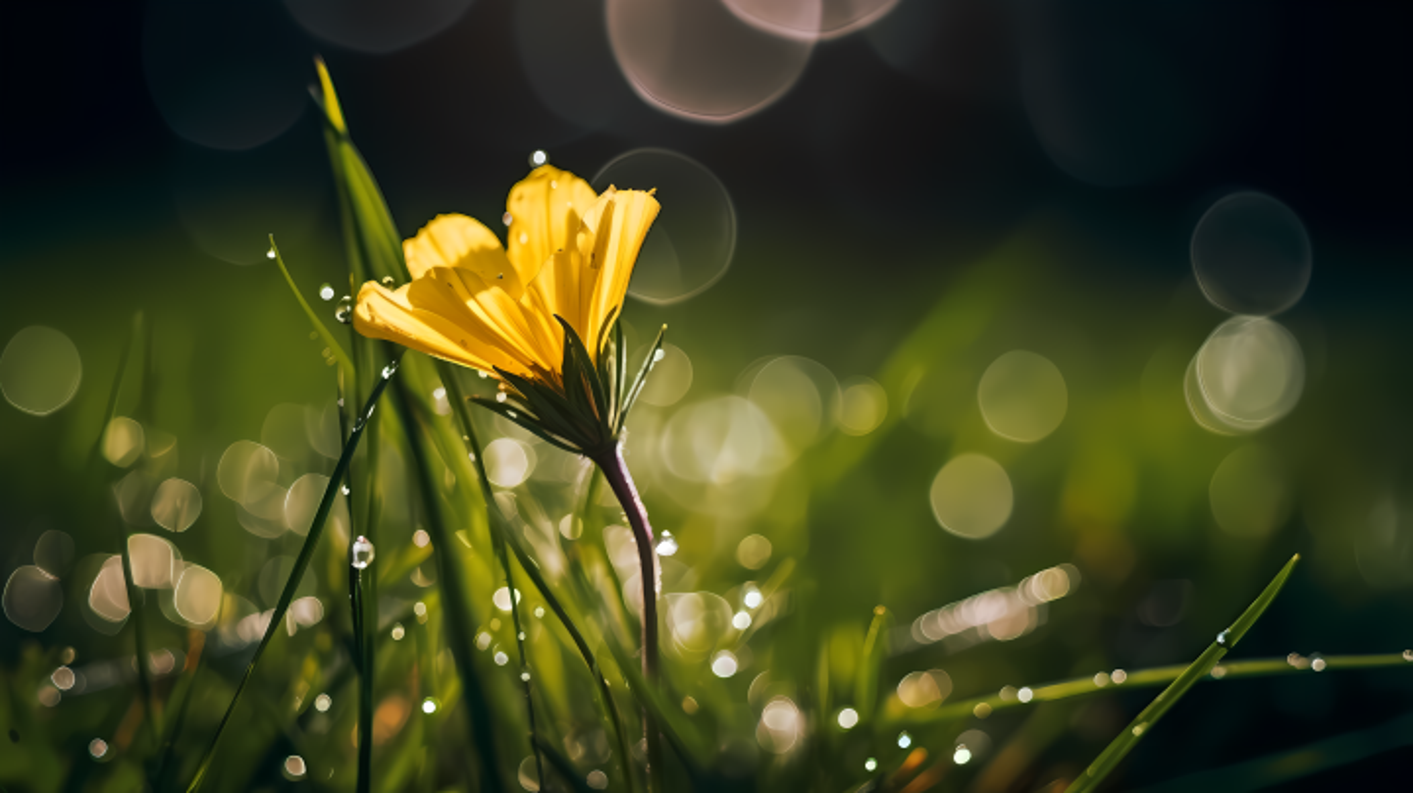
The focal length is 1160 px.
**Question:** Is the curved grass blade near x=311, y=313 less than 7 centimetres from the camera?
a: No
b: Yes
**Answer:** a: No

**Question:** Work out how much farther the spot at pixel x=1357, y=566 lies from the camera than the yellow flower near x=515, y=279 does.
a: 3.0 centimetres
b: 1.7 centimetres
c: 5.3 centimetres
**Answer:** c: 5.3 centimetres

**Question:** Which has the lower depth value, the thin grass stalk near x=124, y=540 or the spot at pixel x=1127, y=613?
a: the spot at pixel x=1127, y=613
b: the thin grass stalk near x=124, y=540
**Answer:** b: the thin grass stalk near x=124, y=540

